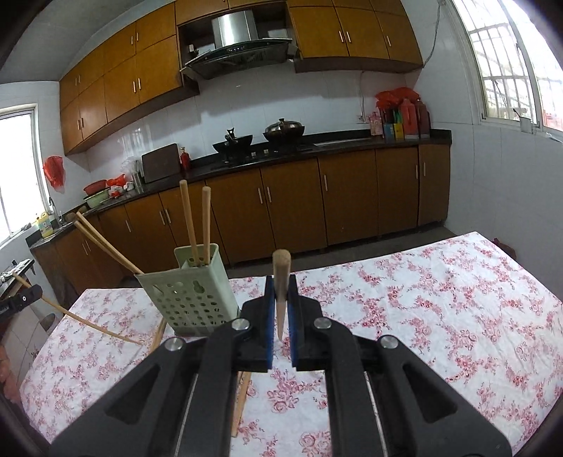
1. How far does the spot at <296, 168> lie from the point of view of this shot?
A. 1.3 meters
B. 0.7 meters
A
2. How far away does the spot at <441, 178> sit from the point where this was shot?
A. 1.4 meters
B. 0.7 meters
A
3. The spot at <197, 173> and the spot at <438, 272>: which one is nearer to the camera?
A. the spot at <438, 272>
B. the spot at <197, 173>
A
4. Say the depth of the spot at <227, 178>.
A. 0.9 meters
B. 1.4 meters
C. 0.6 meters
D. 2.0 meters
B
5. distance camera the spot at <461, 182>
A. 2.4 meters
B. 4.7 meters
C. 1.2 meters
C
6. Is the spot at <393, 137> at less than 0.8 meters from the camera?
A. Yes
B. No
B
7. How far would I have to move to get from the spot at <197, 173> to the spot at <296, 168> in a straight line?
A. 0.7 meters
B. 0.4 meters
A
8. how far is the spot at <393, 137> from the spot at <461, 182> in real life
A. 0.7 meters
B. 0.4 meters
A
